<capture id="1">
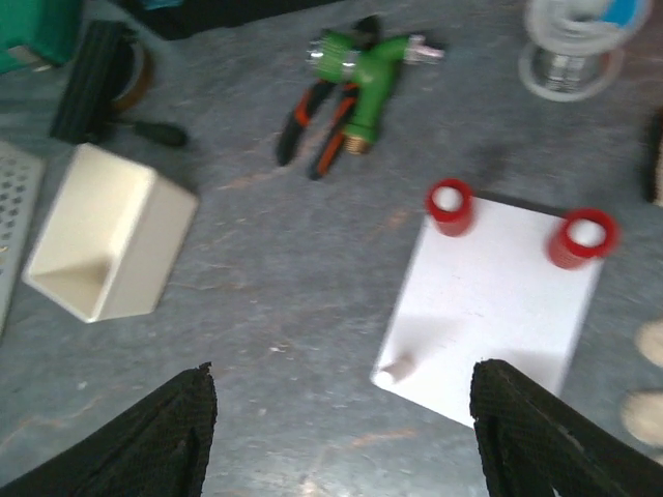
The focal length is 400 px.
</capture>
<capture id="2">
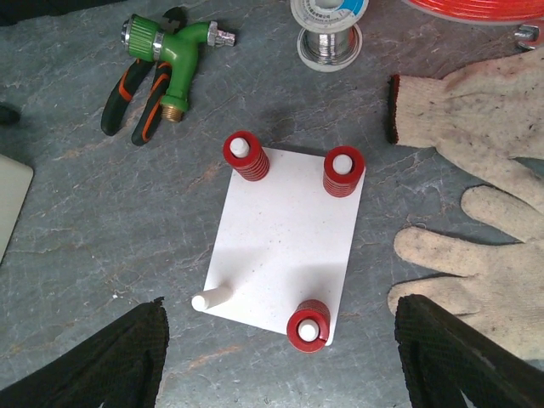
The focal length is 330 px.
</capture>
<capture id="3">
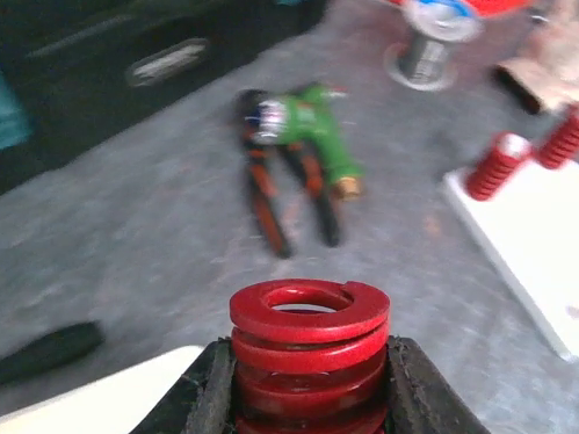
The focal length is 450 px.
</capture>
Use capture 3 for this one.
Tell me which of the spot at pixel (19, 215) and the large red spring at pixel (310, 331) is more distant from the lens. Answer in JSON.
{"result": "spot at pixel (19, 215)"}

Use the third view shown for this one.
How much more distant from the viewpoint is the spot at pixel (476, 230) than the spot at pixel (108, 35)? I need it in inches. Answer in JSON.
{"result_in": 2.9}

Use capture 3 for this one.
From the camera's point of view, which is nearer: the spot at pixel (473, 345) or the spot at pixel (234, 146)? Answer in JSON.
{"result": "spot at pixel (473, 345)"}

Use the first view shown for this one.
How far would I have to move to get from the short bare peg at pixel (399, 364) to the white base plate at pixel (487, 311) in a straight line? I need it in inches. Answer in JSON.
{"result_in": 3.0}

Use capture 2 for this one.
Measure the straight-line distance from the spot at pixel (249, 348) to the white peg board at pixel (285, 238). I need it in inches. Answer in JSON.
{"result_in": 4.1}

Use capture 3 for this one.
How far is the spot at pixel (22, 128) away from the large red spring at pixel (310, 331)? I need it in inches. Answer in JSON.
{"result_in": 11.1}

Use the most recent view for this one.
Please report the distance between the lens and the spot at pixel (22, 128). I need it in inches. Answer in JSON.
{"result_in": 11.4}

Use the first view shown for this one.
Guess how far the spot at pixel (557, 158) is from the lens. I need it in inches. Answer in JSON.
{"result_in": 11.8}

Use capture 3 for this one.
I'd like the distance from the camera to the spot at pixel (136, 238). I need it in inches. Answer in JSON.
{"result_in": 13.2}

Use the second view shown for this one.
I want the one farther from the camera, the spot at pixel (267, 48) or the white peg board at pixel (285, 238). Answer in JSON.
{"result": "spot at pixel (267, 48)"}

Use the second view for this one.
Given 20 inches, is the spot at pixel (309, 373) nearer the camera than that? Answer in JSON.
{"result": true}

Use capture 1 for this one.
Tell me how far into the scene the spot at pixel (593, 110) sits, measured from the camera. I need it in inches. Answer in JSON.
{"result_in": 11.7}

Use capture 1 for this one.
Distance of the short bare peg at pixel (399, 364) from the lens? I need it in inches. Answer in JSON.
{"result_in": 11.0}

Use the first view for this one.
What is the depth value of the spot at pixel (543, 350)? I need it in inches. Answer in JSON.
{"result_in": 10.8}

